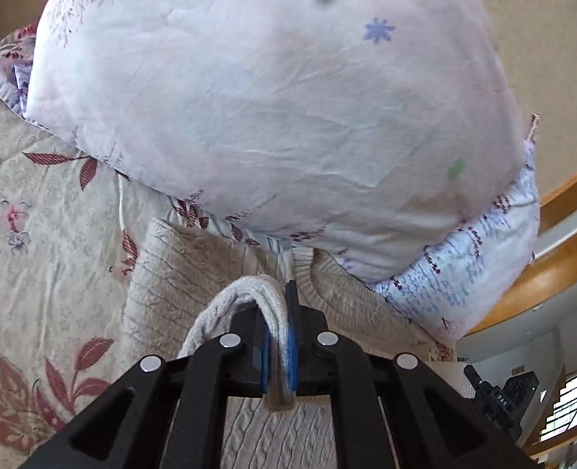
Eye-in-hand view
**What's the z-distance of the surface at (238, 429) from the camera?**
15.7 cm

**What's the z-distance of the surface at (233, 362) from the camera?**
7.2 cm

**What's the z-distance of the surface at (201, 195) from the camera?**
18.1 cm

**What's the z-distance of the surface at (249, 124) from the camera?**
13.6 cm

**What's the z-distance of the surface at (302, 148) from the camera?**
15.1 cm

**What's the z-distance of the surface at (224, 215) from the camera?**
21.1 cm

